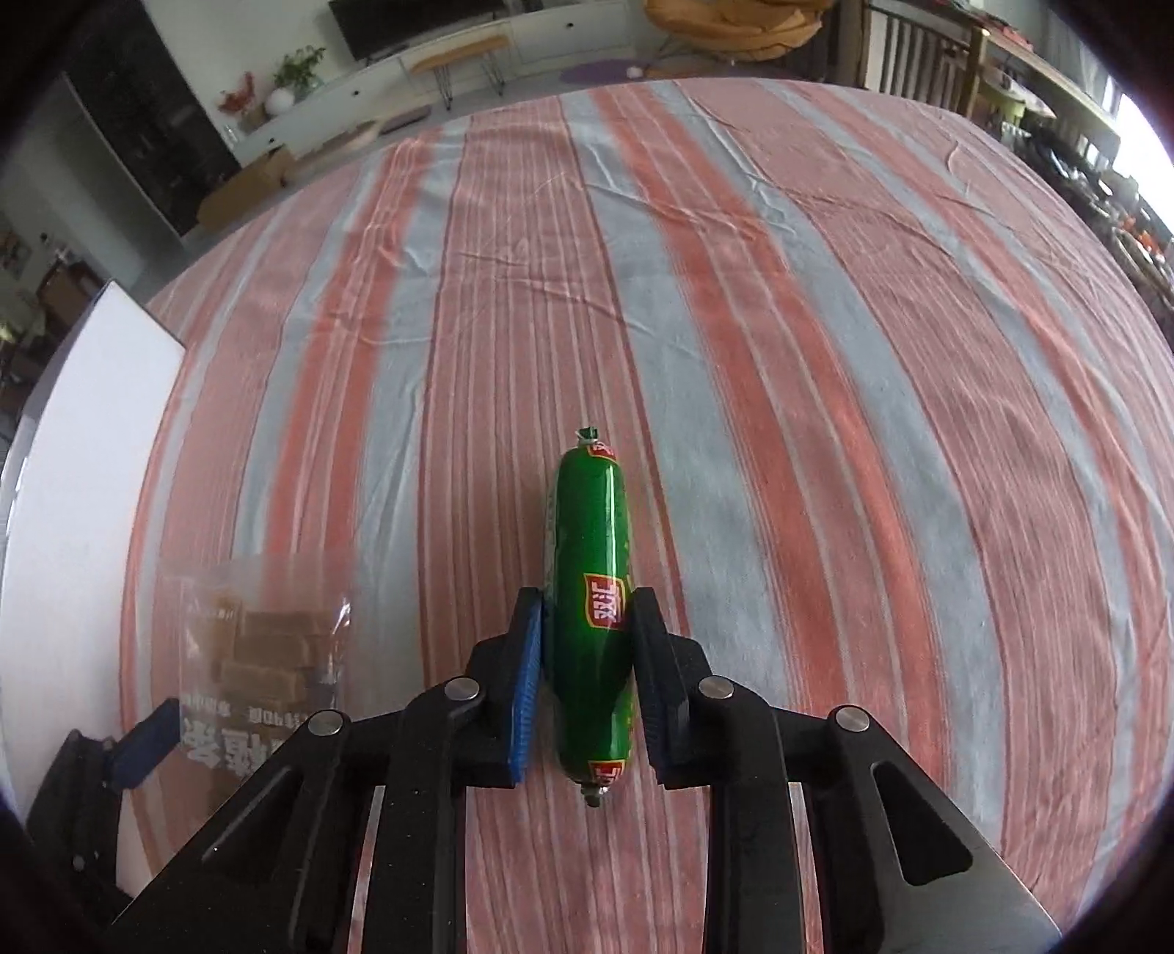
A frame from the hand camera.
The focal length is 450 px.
The span of the green sausage @ column 588, row 584 from edge to edge is 1.9cm.
The straight-line distance between the pink-and-white striped cloth @ column 882, row 395 and the green sausage @ column 588, row 584 is 12.7cm.
